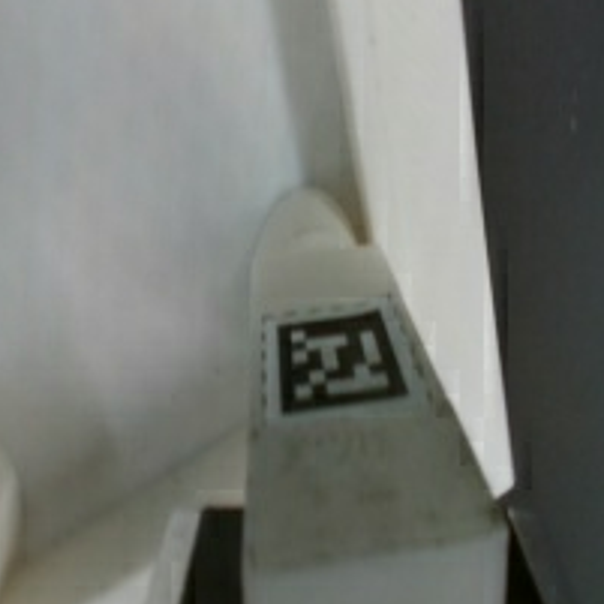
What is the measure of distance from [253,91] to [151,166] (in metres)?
0.032

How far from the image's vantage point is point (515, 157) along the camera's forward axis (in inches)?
5.75

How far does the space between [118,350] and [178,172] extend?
0.037 metres

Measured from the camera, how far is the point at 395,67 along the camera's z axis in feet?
0.363

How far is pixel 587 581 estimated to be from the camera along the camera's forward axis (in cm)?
18.2

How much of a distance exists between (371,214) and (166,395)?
0.074m

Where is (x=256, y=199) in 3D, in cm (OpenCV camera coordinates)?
(-1.3, -1.7, 14.1)

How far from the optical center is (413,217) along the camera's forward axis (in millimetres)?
118

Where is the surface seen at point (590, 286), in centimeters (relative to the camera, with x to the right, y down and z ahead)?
(9.7, -0.3, 15.7)

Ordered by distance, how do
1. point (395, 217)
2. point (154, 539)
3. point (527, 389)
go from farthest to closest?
1. point (527, 389)
2. point (154, 539)
3. point (395, 217)

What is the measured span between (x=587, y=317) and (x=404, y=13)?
0.098 m

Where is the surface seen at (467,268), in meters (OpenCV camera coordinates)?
(0.043, -0.005, 0.122)

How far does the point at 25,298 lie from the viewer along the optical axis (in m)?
0.143

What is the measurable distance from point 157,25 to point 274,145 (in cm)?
3.6

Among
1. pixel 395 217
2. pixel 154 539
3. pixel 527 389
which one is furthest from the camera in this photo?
pixel 527 389

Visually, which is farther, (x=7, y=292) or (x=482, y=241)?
(x=7, y=292)

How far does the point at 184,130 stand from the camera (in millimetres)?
136

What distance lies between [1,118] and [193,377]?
66 mm

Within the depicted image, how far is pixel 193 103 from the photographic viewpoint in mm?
134

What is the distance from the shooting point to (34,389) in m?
0.149

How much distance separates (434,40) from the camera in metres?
0.110

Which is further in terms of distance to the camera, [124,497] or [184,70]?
[124,497]

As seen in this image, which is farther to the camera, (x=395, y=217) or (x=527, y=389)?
(x=527, y=389)
